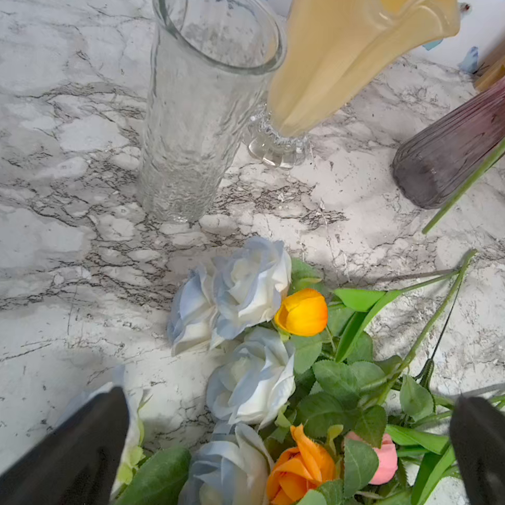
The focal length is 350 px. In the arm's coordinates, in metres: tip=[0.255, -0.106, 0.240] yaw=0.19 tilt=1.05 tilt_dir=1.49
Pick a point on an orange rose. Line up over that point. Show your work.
Orange rose: pixel (305, 466)
Going straight down, the gripper lands at: (167, 423)
Gap right in the picture ≈ 0.072 m
Gap up in the picture ≈ -0.023 m
Picture right, in the arm's axes = (cos(yaw), sin(yaw)) = (cos(0.19), sin(0.19)) = (0.982, 0.189)
Picture up, in the arm's axes = (-sin(yaw), cos(yaw)) = (-0.189, 0.982)
Move = gap right * picture right + gap up * picture up = 0.072 * (0.982, 0.189) + (-0.023) * (-0.189, 0.982) = (0.075, -0.009) m
New position = tip + move = (0.255, -0.106) + (0.075, -0.009) = (0.330, -0.115) m
Distance to move = sqrt(0.075^2 + (-0.009)^2) = 0.076 m
Lined up before moving (within 0.02 m)? 0.076 >= 0.02, so no
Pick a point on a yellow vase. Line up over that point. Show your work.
Yellow vase: pixel (368, 9)
Going straight down, the gripper lands at: (167, 423)
Gap right in the picture ≈ 0.060 m
Gap up in the picture ≈ 0.216 m
Picture right, in the arm's axes = (cos(yaw), sin(yaw)) = (cos(0.19), sin(0.19)) = (0.982, 0.189)
Picture up, in the arm's axes = (-sin(yaw), cos(yaw)) = (-0.189, 0.982)
Move = gap right * picture right + gap up * picture up = 0.060 * (0.982, 0.189) + 0.216 * (-0.189, 0.982) = (0.018, 0.223) m
New position = tip + move = (0.255, -0.106) + (0.018, 0.223) = (0.273, 0.117) m
Distance to move = sqrt(0.018^2 + 0.223^2) = 0.224 m
Lined up before moving (within 0.02 m)? 0.224 >= 0.02, so no
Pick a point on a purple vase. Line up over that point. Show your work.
Purple vase: pixel (441, 155)
Going straight down, the gripper lands at: (167, 423)
Gap right in the picture ≈ 0.262 m
Gap up in the picture ≈ 0.261 m
Picture right, in the arm's axes = (cos(yaw), sin(yaw)) = (cos(0.19), sin(0.19)) = (0.982, 0.189)
Picture up, in the arm's axes = (-sin(yaw), cos(yaw)) = (-0.189, 0.982)
Move = gap right * picture right + gap up * picture up = 0.262 * (0.982, 0.189) + 0.261 * (-0.189, 0.982) = (0.208, 0.306) m
New position = tip + move = (0.255, -0.106) + (0.208, 0.306) = (0.463, 0.200) m
Distance to move = sqrt(0.208^2 + 0.306^2) = 0.370 m
Lined up before moving (within 0.02 m)? 0.370 >= 0.02, so no
